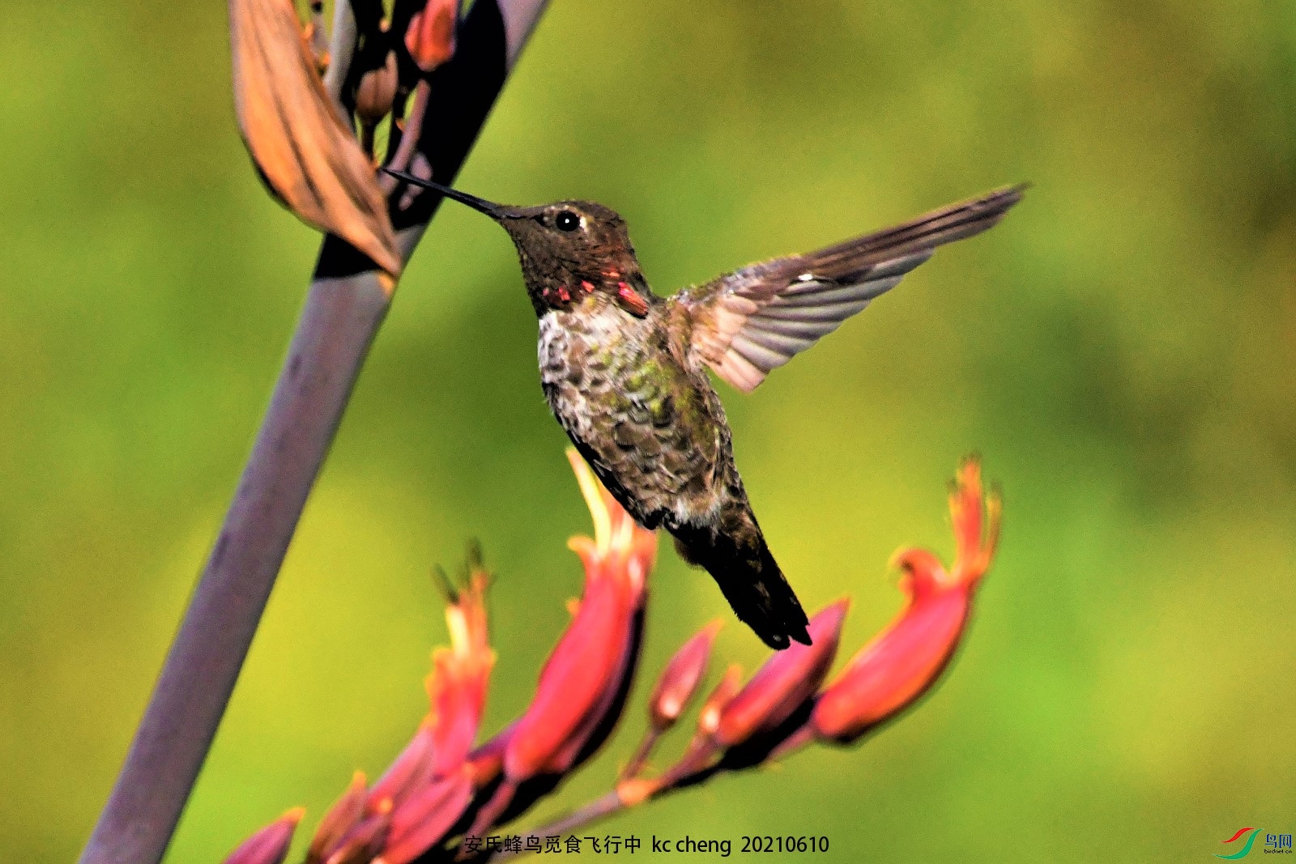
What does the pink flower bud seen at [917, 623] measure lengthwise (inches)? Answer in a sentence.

At full length, the pink flower bud seen at [917, 623] measures close to 2 in.

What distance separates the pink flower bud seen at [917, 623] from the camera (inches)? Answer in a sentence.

The distance from the camera to the pink flower bud seen at [917, 623] is 15 in.

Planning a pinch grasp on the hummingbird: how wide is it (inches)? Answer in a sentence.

The width of the hummingbird is 3 in.

